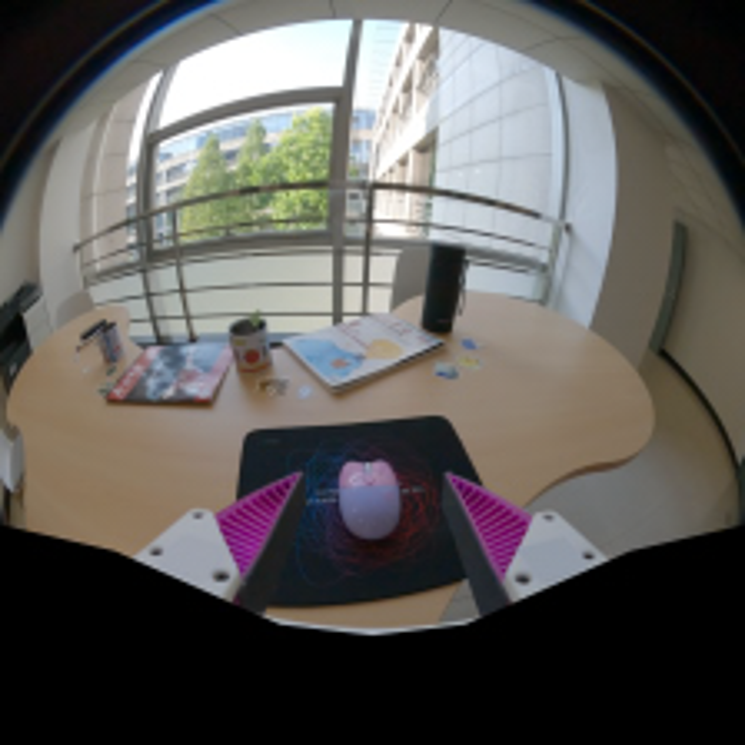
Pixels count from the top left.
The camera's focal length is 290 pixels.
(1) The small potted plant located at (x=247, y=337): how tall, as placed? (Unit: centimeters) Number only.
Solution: 8.9
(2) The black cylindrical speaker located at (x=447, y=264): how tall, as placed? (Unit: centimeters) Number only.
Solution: 19.1
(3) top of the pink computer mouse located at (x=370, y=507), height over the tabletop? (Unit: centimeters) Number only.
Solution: 4.5
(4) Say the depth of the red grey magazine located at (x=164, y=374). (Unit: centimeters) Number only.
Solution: 47.1
